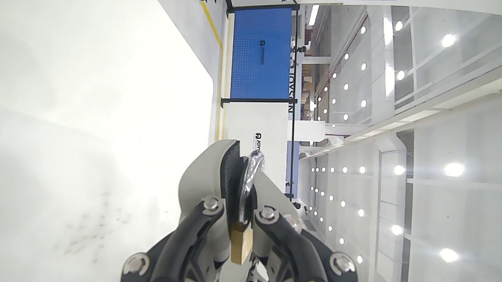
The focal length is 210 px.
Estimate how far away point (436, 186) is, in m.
3.601
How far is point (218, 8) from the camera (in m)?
2.750
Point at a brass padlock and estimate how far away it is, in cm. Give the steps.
Location: (241, 233)
Opposite edges: (241, 224), (241, 264)
Size in the image = 264 - 224 = 40 px
Physical size ≈ 2.3 cm
Depth = focal length · physical size / size in the image = 210 · 2.3 / 40 = 12.1 cm
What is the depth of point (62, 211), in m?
0.214
